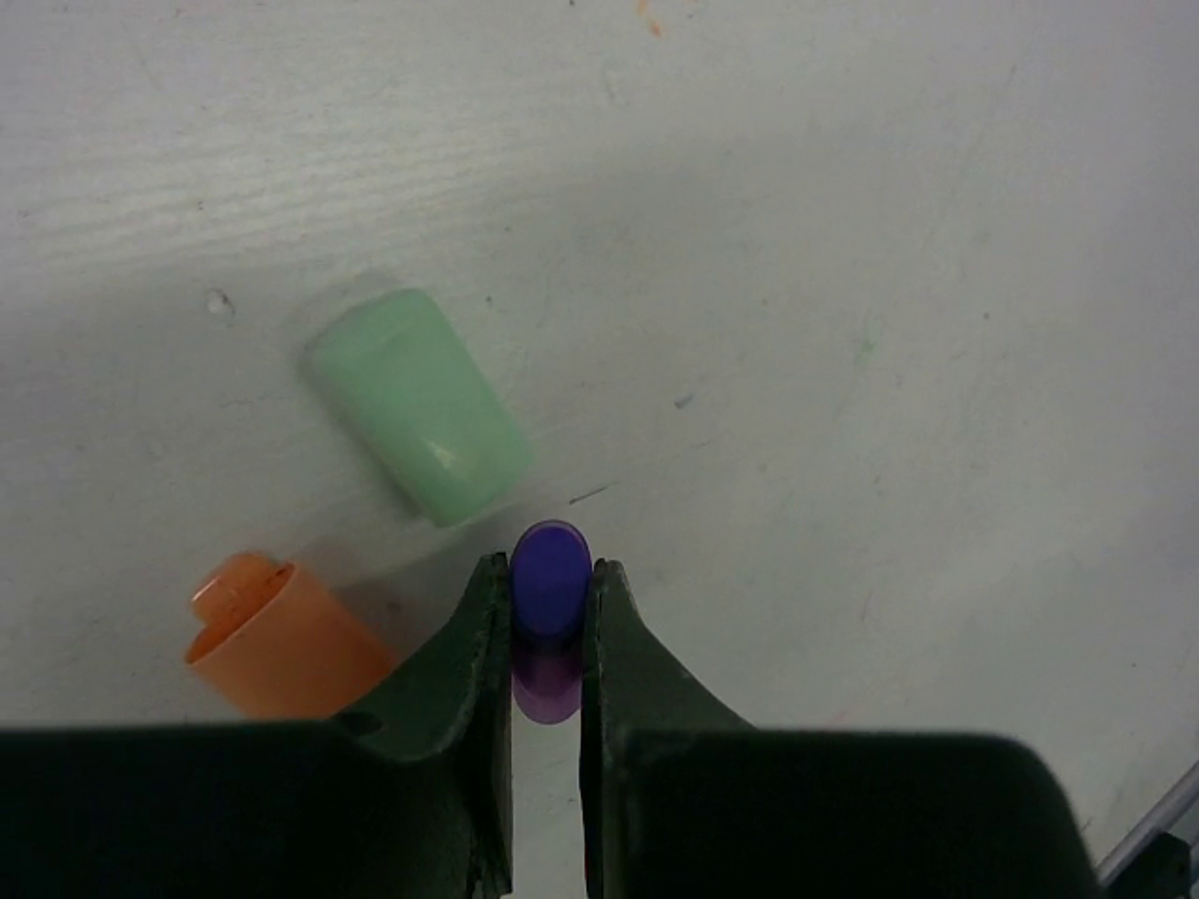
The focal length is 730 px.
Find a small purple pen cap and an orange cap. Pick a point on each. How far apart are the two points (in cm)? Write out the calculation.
Small purple pen cap: pixel (549, 568), depth: about 12.9 cm
Orange cap: pixel (281, 637), depth: about 12.1 cm
Difference in the image plane: about 4.5 cm
Depth difference = 12.9 - 12.1 = 0.8 cm
Straight-line distance = sqrt(difference in the image plane^2 + depth difference^2) = sqrt(4.5^2 + 0.8^2) = 4.6 cm
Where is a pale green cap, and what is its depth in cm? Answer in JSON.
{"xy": [416, 403], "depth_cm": 12.6}
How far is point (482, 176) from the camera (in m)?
0.143
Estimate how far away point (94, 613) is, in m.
0.122
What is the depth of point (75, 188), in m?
0.112
